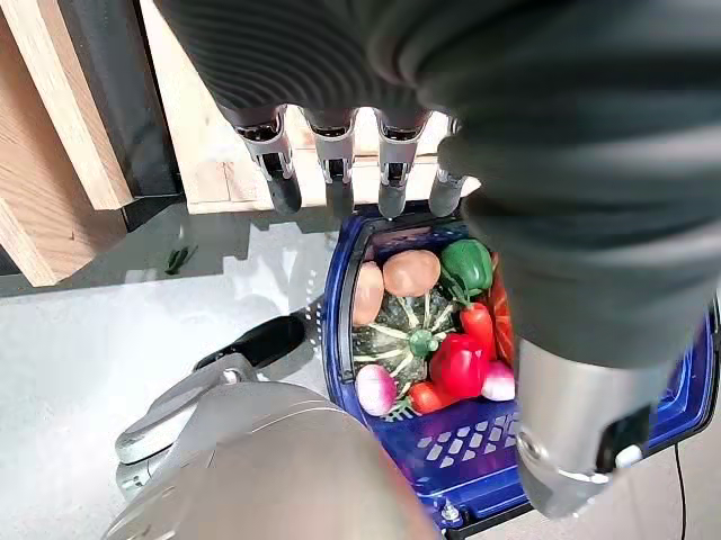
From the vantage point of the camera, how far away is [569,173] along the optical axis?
0.045 meters

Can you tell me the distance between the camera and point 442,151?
65mm

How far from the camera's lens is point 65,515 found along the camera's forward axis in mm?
608

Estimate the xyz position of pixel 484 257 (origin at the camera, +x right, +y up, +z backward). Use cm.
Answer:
(18.3, 5.3, -55.1)

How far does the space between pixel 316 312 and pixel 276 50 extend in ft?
1.989

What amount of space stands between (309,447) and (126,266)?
0.618 metres

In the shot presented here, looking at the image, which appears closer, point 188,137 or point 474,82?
point 474,82

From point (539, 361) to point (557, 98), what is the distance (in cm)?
4.2

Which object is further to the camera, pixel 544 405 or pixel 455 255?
pixel 455 255

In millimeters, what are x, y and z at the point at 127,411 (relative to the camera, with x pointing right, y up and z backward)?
(-419, -211, -620)

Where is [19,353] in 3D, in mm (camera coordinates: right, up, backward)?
(-594, -108, -600)

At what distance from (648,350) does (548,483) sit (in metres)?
0.034

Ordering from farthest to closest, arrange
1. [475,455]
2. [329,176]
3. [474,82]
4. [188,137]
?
[475,455], [188,137], [329,176], [474,82]

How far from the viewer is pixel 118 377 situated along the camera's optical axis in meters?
0.618

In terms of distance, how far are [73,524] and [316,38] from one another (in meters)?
0.870

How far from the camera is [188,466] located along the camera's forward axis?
0.165 meters

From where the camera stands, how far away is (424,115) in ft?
0.396

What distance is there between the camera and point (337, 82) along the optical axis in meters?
0.073

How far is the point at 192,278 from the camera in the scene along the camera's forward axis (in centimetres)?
63.6

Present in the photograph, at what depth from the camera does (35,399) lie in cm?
60.3

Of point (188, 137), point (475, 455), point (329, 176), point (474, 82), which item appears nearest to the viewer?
point (474, 82)

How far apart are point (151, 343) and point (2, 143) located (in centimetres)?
51.5

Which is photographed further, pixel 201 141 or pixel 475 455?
pixel 475 455
